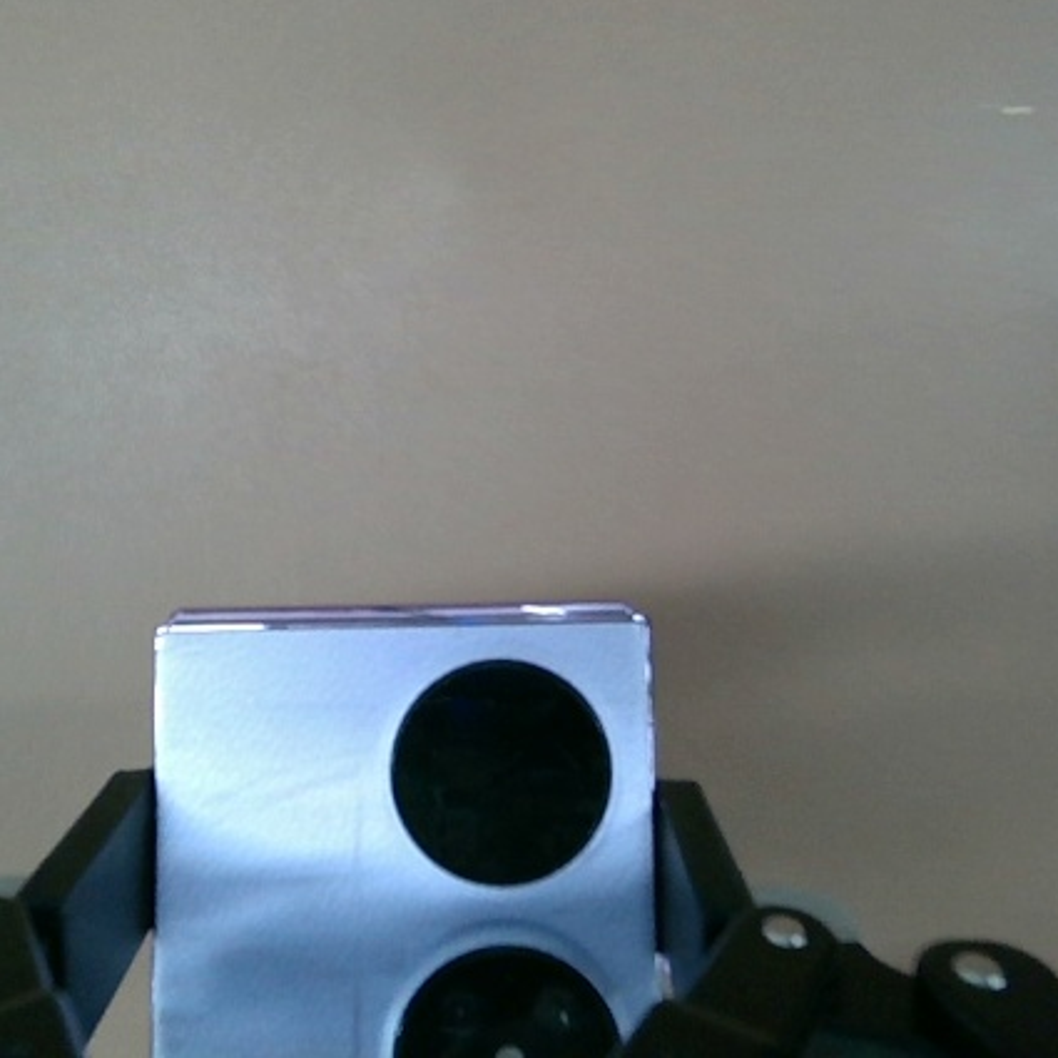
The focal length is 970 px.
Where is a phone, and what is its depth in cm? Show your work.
Position in the image: (409, 790)
Opposite edges: (158, 830), (650, 830)
Size in pixels = 650 - 158 = 492 px
Real size: about 7.3 cm
Distance = focal length * real size / size in pixels = 970 * 7.3 / 492 = 14.4 cm
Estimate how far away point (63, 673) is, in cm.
30.8
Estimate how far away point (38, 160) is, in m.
0.309
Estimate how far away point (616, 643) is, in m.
0.146
